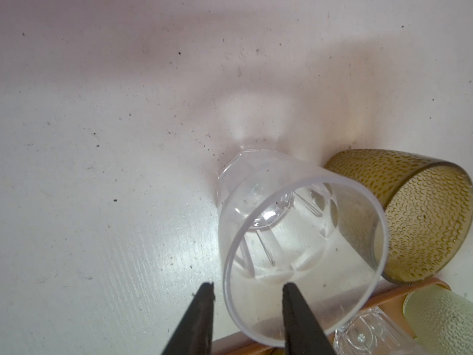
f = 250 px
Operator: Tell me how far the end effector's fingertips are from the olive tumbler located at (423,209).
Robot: 6.2 in
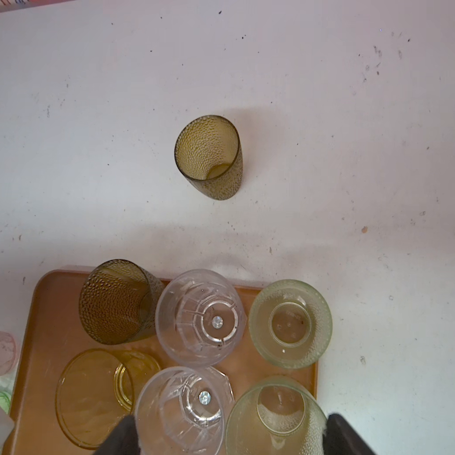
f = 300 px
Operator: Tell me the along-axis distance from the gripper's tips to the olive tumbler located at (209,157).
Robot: 13.2 in
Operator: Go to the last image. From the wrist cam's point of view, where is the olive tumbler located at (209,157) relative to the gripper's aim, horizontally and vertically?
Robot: 0.7 in left, 1.2 in up
